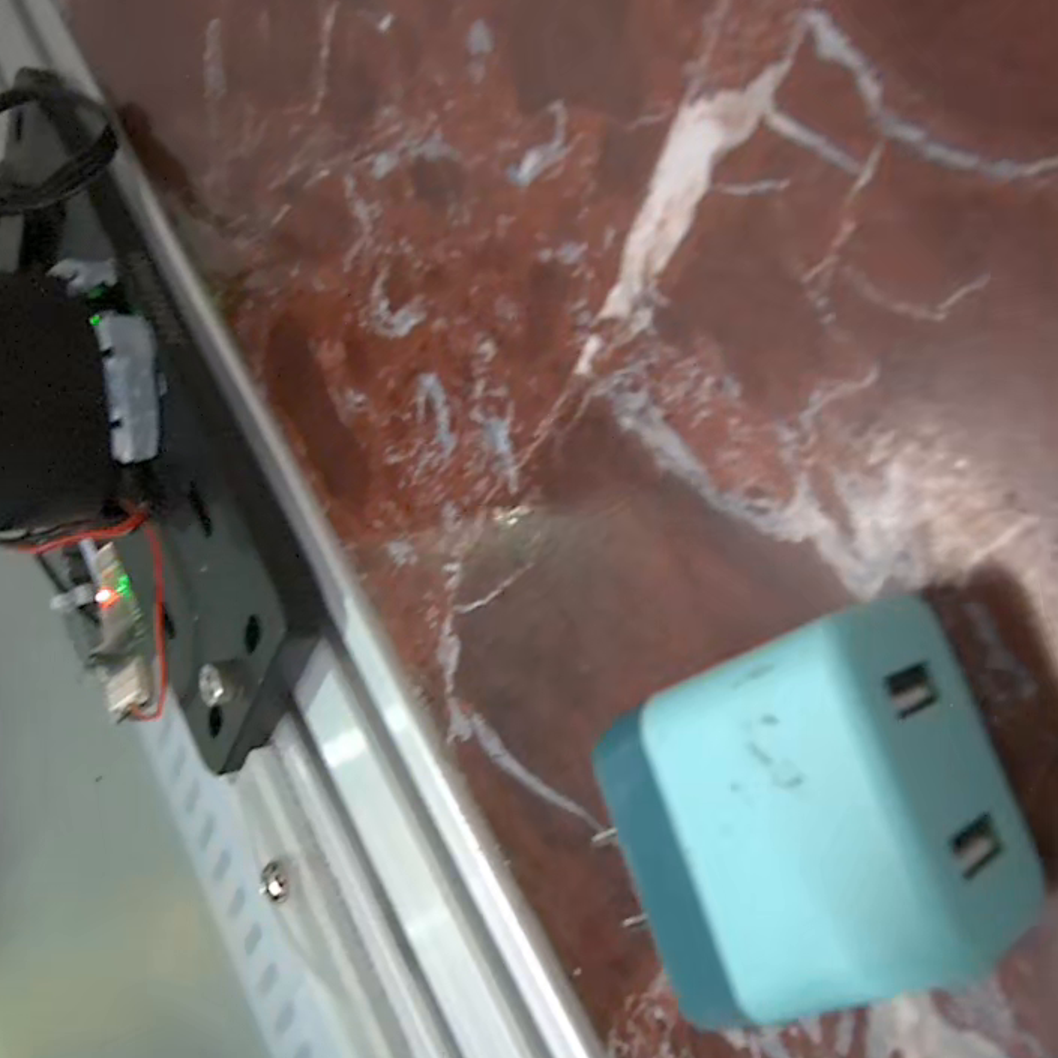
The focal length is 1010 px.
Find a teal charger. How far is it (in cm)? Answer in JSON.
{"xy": [827, 844], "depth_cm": 11.5}
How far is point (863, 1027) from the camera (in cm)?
14.8
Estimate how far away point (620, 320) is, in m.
0.16
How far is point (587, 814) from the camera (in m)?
0.18
